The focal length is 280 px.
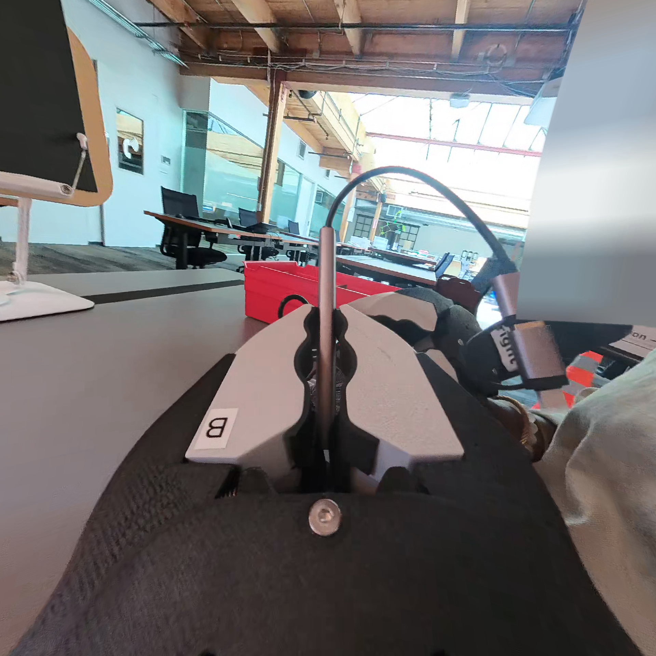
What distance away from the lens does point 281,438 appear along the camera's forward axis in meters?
0.067

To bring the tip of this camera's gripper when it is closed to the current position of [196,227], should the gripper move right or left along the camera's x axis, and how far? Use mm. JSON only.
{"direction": "left", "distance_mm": 1176}

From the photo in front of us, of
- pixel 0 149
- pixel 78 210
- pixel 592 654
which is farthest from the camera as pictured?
pixel 78 210

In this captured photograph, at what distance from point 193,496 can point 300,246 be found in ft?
13.843

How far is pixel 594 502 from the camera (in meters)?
0.194

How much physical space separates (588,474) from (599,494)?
0.054ft

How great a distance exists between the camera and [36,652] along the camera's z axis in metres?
0.039

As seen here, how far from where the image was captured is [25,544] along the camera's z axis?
0.447 feet

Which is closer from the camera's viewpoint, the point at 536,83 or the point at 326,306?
the point at 326,306

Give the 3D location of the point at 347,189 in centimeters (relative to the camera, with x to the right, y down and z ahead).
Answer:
(1.5, -10.4, 20.6)

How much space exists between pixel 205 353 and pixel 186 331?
0.079m

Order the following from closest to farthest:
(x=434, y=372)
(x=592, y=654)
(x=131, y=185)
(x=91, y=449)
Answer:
1. (x=592, y=654)
2. (x=434, y=372)
3. (x=91, y=449)
4. (x=131, y=185)

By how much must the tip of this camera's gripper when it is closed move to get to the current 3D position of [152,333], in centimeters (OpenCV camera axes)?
(-24.3, 1.8, 23.9)

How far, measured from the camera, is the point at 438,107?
461.8 cm

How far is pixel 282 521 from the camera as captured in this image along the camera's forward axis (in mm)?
49

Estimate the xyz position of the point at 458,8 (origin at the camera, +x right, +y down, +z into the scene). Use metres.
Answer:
(1.276, -3.124, 2.687)

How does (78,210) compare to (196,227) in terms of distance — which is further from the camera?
(78,210)

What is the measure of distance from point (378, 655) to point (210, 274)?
886 millimetres

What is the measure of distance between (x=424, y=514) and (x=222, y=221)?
3.161m

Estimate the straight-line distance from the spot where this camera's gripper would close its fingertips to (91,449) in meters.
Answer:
0.198

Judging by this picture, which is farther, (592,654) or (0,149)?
(0,149)

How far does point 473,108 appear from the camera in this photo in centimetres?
448.7

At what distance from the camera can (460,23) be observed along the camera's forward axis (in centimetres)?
286.2

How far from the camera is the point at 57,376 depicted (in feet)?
0.844

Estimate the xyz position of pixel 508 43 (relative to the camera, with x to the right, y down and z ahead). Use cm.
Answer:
(208.0, -327.9, 317.6)

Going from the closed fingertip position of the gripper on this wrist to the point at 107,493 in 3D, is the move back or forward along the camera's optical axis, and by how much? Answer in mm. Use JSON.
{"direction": "back", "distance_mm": 87}

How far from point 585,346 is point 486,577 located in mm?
184
